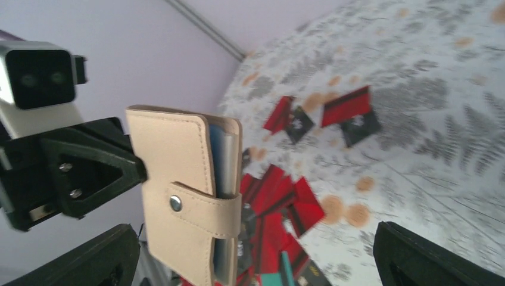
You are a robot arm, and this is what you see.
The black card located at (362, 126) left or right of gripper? Right
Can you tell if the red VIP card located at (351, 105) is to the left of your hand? No
